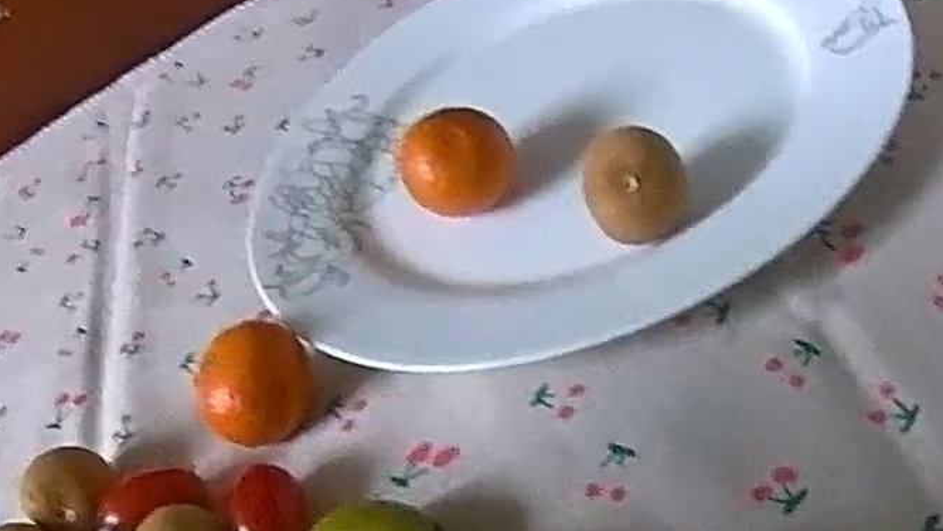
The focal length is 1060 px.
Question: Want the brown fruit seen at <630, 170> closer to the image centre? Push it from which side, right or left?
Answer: Right

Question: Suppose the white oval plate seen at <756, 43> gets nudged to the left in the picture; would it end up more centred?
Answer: Yes

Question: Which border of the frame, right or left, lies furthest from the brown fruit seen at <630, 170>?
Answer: Left

